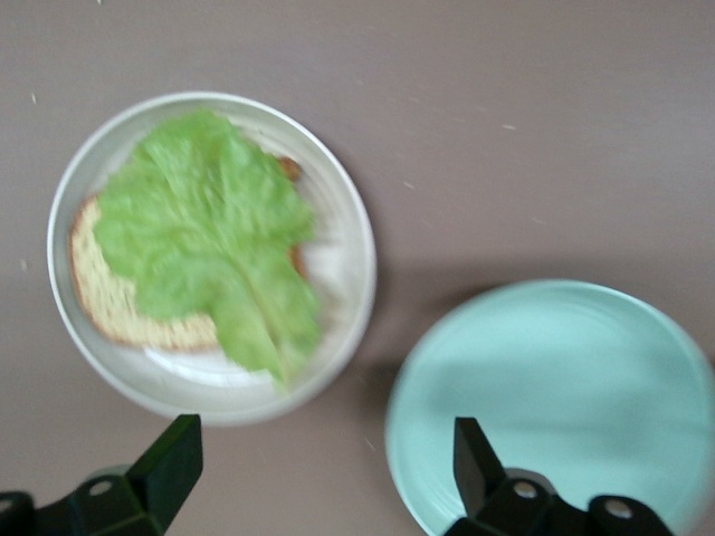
### To place a caption next to the crinkled green lettuce leaf outside the gap between the crinkled green lettuce leaf and the gripper, should it sit to the right or left of the crinkled green lettuce leaf?
left

### Sweeping right in the camera image, does the gripper travel toward or away from the crinkled green lettuce leaf?
away from

### With the camera turning leftward, would whatever is at the centre of the current view leave the shot later or earlier than the mint-green plate at (x=587, y=388)?
later

